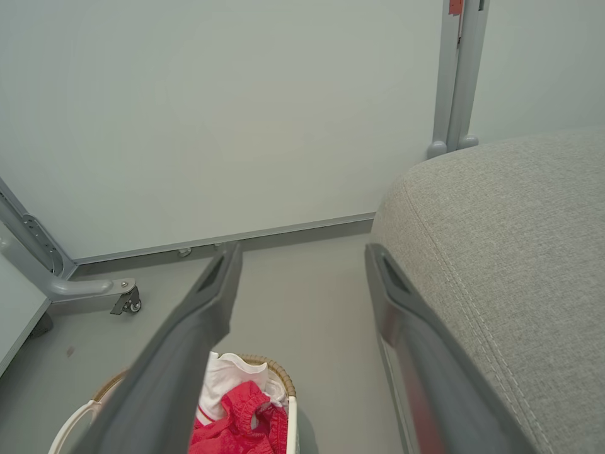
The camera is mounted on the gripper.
Could you estimate how far the spot at (552, 381) is from the camera?
Depth: 0.184m.
How far does the camera sit from the spot at (281, 185)?
Maybe 0.717m.
The spot at (263, 65) is it farther from camera than the spot at (546, 215)? (yes/no)
yes
Depth estimate for the spot at (238, 48), please.
I'd say 0.543m.
I need to know: is the spot at (260, 19) over 0.94m from the camera? (yes/no)
no
the depth at the spot at (54, 123)?
Roughly 0.594m.
distance from the spot at (546, 215) to the spot at (54, 123)?
0.811m or so.
